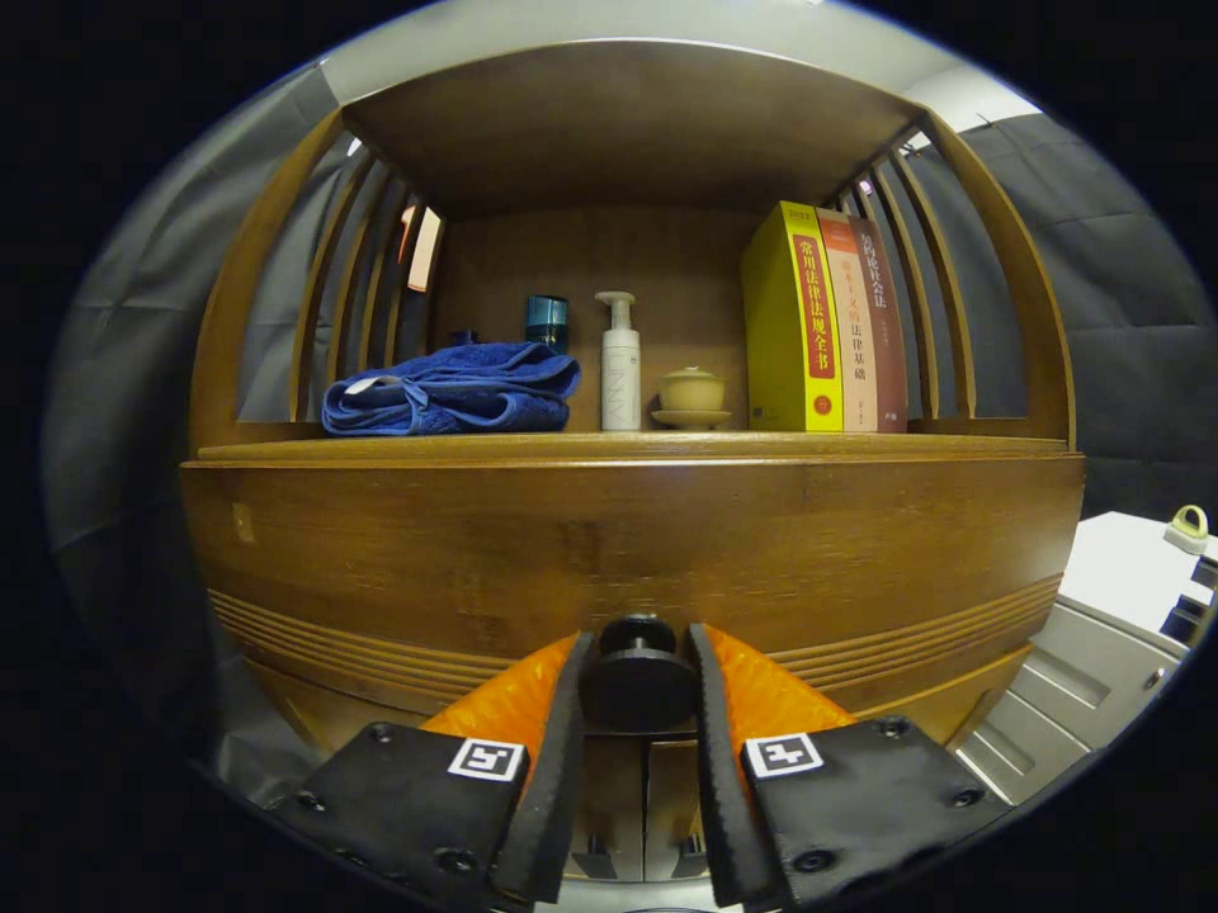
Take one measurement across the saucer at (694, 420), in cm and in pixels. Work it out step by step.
True size: about 8.7 cm
Opposite edges: (655, 419), (725, 419)
Apparent size = 725 - 655 = 70 px
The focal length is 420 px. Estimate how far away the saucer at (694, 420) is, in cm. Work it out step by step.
Depth = focal length * true size / apparent size = 420 * 8.7 / 70 = 52.2 cm
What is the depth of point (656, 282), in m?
0.541
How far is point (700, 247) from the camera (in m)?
0.534
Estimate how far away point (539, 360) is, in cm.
37.4
